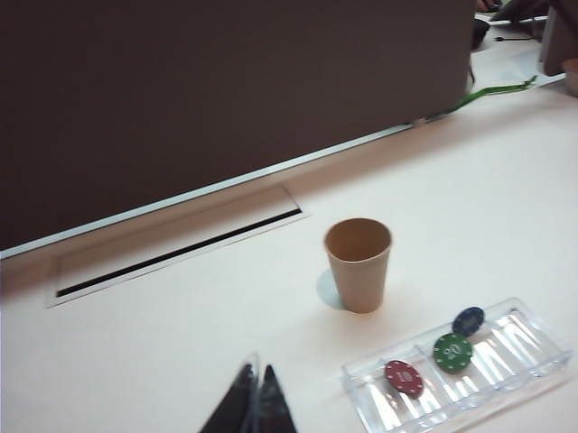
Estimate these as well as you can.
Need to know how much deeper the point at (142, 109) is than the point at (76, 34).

81 mm

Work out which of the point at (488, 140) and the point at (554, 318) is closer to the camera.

The point at (554, 318)

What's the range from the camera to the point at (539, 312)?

445 mm

